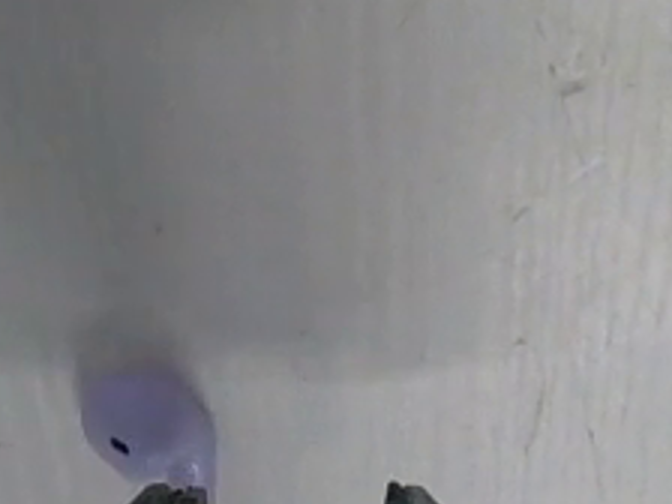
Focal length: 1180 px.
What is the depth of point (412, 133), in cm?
15.1
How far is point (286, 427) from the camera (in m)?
0.173
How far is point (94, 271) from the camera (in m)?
0.161
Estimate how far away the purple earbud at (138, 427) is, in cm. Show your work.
True size ≈ 1.9 cm
Edges: (85, 427), (211, 427)
Size in pixels = 211 − 85 = 126 px
Depth = focal length × true size ÷ size in pixels = 1180 × 1.9 ÷ 126 = 17.8 cm
